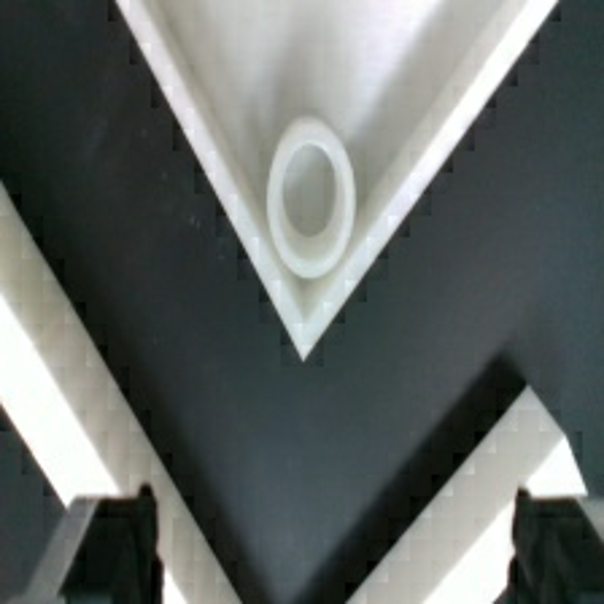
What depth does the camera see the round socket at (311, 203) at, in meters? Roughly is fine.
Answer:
0.18 m.
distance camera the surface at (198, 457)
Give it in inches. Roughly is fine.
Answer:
8 in.
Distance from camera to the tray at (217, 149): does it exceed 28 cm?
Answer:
No.
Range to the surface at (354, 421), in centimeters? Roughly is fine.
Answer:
20 cm.
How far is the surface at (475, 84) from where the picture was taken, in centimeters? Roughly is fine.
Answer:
15 cm.
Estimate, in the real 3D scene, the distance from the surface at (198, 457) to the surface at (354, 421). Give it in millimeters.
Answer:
74 mm.
